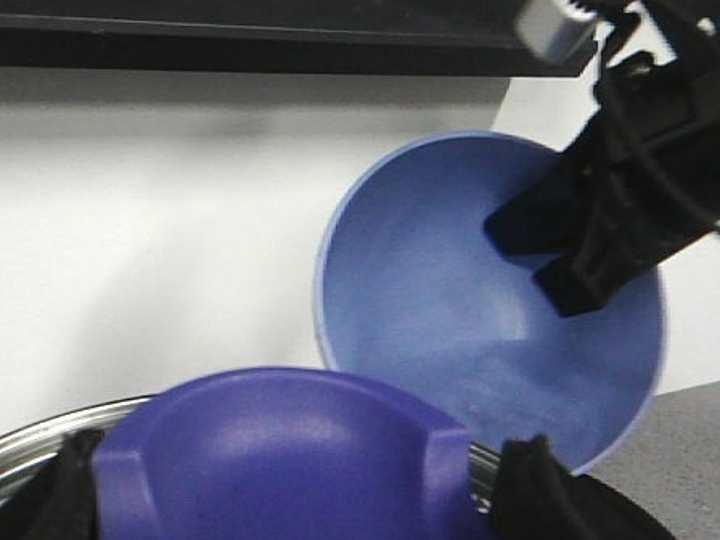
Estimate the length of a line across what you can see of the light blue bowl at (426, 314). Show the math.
Physical span ≈ 14.0 cm
Edge pixels: (339, 208), (657, 367)
Span in pixels = √((657 - 339)² + (367 - 208)²) = 356 px
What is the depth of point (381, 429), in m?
0.121
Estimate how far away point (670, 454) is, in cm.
65.0
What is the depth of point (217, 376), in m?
0.124
